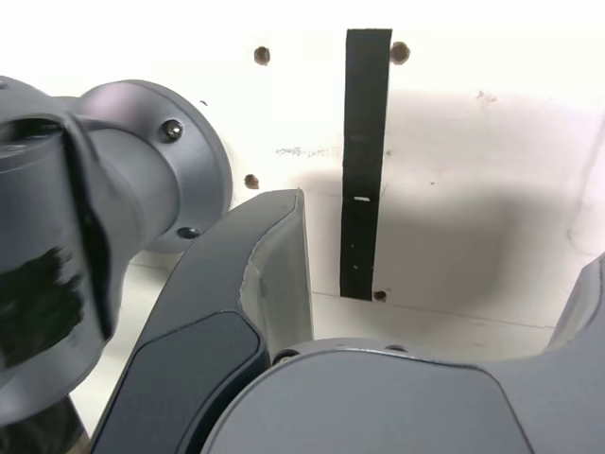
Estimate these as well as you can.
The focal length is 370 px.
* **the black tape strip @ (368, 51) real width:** 1.9 cm
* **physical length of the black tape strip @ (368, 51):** 14.7 cm
